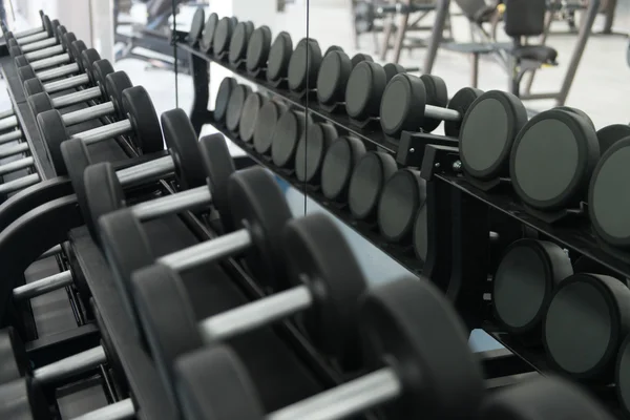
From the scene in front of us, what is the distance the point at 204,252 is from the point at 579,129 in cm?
67

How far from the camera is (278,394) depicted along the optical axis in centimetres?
67

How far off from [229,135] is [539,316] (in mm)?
1715

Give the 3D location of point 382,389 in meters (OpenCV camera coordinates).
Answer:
(0.05, 0.14, 0.48)

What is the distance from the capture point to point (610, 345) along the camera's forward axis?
104 cm

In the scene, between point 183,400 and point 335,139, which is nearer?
point 183,400

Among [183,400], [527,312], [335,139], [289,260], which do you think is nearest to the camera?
[183,400]

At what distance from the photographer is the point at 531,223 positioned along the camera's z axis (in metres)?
1.09

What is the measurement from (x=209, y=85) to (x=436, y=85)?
158 cm

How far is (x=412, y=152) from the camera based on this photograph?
1.37 meters

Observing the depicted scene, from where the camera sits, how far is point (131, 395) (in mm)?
767

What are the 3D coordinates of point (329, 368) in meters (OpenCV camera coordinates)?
(0.02, 0.17, 0.65)

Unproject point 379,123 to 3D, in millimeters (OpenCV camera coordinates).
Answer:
(183, -246, 1717)

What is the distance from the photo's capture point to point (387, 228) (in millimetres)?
1666

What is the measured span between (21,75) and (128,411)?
1.14m

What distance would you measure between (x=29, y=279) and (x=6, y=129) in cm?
98

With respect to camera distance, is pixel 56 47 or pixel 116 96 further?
pixel 56 47

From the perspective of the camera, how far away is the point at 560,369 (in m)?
1.14

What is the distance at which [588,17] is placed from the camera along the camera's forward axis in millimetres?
3037

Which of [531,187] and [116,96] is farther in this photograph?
[116,96]

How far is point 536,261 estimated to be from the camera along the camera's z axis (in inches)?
47.6

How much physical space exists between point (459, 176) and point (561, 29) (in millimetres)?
2967

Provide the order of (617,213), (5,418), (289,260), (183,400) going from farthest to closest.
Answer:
(617,213) > (5,418) > (289,260) > (183,400)
